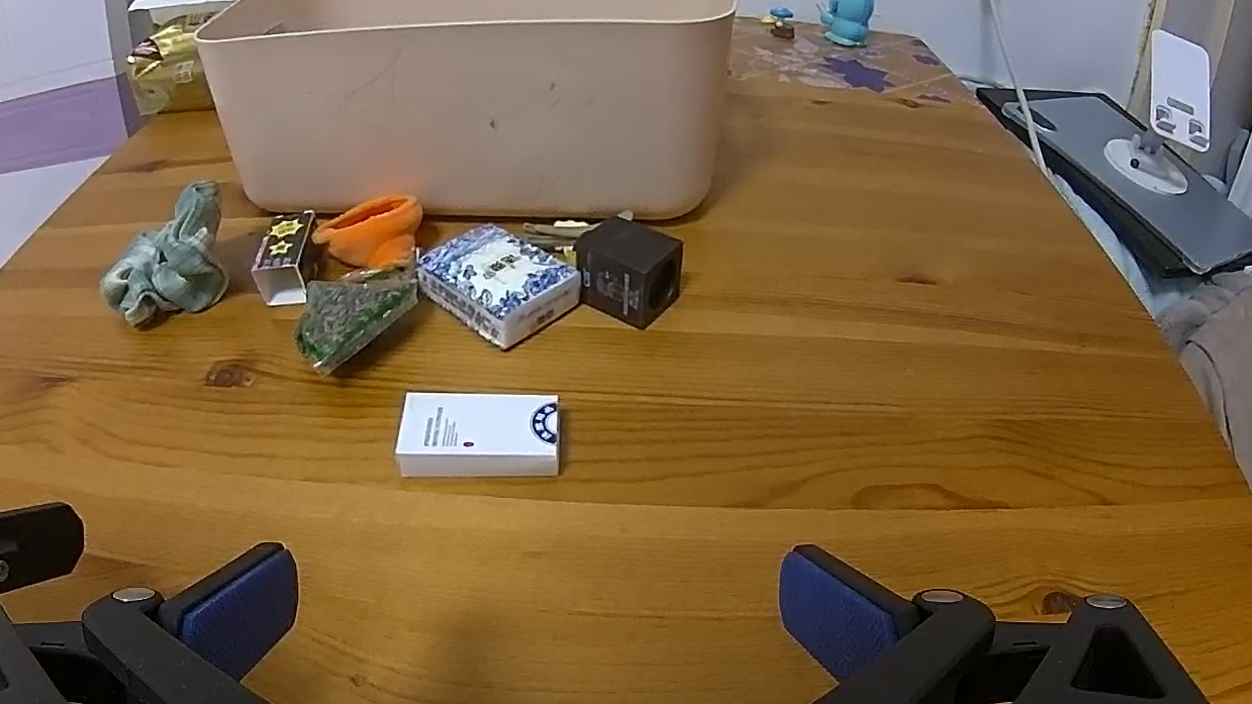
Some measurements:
Shooting from very close at one fixed distance, which of the small black cube @ 630,263 or the beige plastic bin @ 478,80 would need more photos stitched together to cover all of it?
Answer: The beige plastic bin.
Compared with the beige plastic bin @ 478,80, is the small black cube @ 630,263 the object that calls for a wider grip from the robot hand?
Answer: No.
Does the small black cube @ 630,263 fall short of being as far from the camera as the blue figurine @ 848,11?
Answer: Yes.
If you slide a sheet of paper down over the printed photo from its top edge, which of the blue figurine or the small black cube @ 630,263 gets hidden first?
Answer: The blue figurine.
Would a student be correct in claiming the camera is closer to the small black cube @ 630,263 than to the blue figurine?
Answer: Yes.
If this image were a map with north pointing down, which of the small black cube @ 630,263 or the blue figurine would lie further north?
Answer: The small black cube.
